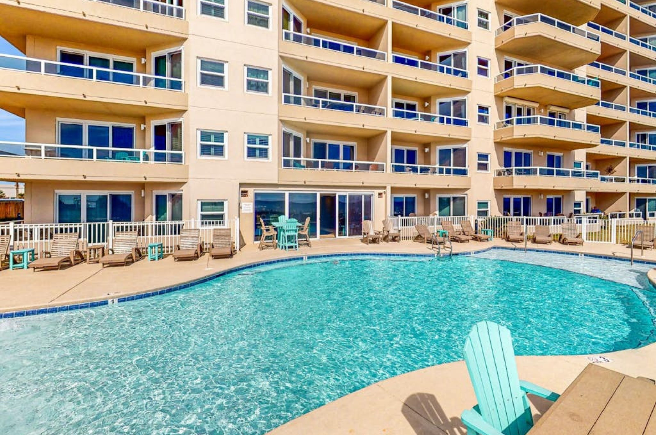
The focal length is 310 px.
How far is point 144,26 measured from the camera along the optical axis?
13.9m

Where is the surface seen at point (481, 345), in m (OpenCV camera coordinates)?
(1.19, 0.99, 2.43)

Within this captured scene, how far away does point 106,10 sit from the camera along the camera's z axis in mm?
13273

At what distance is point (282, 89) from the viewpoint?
658 inches

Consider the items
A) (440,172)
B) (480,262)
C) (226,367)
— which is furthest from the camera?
(440,172)

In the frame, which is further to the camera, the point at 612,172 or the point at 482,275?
the point at 612,172

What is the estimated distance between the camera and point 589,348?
19.2 ft

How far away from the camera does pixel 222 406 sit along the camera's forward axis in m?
4.29

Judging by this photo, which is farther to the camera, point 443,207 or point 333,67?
point 443,207

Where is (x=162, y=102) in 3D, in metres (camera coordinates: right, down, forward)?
(-7.57, -5.27, 14.34)

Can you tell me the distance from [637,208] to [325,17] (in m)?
33.5

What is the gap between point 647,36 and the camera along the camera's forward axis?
3020 cm

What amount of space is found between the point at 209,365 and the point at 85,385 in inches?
68.1

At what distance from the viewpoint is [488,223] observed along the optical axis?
19.5m

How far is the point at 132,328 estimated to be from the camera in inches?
261

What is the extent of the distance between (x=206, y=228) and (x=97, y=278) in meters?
5.25

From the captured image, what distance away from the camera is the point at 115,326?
668 cm

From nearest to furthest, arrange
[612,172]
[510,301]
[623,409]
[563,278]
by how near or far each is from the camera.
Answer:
[623,409] → [510,301] → [563,278] → [612,172]

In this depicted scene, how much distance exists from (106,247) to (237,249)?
509 cm

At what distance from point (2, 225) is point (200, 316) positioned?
10.6 metres

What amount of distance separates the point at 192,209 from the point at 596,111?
1265 inches

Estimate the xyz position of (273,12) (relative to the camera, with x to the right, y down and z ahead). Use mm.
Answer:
(-2717, -10329, 15742)

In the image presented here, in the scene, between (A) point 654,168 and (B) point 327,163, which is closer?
(B) point 327,163
